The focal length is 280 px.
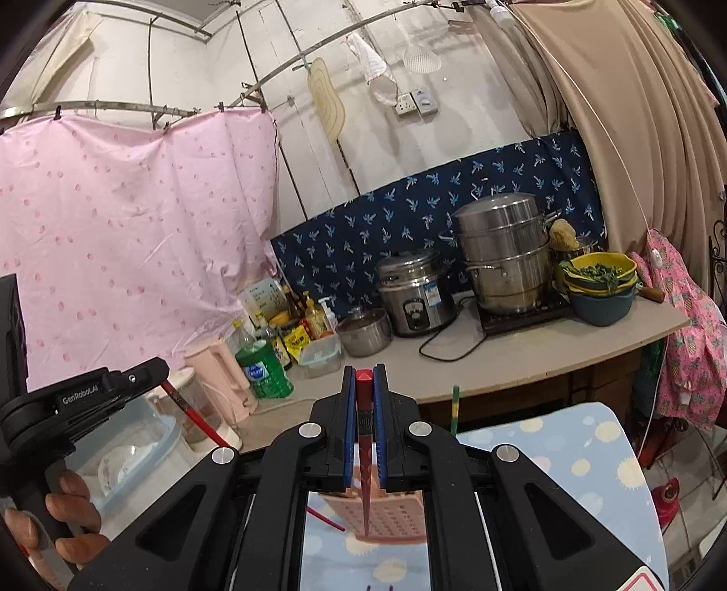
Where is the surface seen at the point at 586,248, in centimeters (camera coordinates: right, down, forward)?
(72.6, -18.8, 70.1)

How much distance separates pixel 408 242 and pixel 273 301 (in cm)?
64.6

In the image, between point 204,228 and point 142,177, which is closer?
point 142,177

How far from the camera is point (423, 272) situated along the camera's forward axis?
2.882 ft

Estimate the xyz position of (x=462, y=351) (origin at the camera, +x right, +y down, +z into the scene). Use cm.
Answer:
(27.3, 12.8, 75.0)

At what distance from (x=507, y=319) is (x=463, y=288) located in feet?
1.340

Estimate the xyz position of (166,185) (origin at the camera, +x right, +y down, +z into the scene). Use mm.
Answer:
(-728, -440, 776)

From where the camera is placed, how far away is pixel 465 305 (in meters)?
1.039

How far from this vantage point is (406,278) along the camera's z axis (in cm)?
88.2

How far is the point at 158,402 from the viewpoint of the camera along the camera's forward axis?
509 mm

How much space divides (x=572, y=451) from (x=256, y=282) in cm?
126.7

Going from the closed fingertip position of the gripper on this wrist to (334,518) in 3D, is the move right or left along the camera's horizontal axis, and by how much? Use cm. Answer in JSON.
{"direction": "left", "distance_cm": 5.7}

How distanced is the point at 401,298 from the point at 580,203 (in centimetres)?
76.8

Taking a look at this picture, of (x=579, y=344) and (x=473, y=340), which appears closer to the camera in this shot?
(x=579, y=344)

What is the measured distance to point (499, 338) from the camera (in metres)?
0.740

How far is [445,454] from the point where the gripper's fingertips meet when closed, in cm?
6.8

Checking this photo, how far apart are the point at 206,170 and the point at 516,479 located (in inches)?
49.01

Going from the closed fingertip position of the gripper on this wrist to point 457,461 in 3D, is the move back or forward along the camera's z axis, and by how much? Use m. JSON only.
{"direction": "back", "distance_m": 0.068}

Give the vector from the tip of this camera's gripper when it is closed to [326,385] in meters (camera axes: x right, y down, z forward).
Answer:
(-0.120, 0.211, 0.714)

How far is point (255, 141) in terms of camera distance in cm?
107.3

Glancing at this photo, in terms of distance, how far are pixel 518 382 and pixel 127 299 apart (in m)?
1.035

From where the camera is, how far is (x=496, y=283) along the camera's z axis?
28.06 inches

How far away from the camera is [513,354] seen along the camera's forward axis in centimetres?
64.1

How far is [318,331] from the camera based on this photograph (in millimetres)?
1131

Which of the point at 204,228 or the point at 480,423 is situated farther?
the point at 204,228

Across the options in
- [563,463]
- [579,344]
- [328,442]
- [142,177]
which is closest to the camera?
[328,442]

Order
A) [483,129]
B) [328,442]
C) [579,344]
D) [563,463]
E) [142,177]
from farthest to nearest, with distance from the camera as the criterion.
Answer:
[483,129]
[142,177]
[579,344]
[563,463]
[328,442]
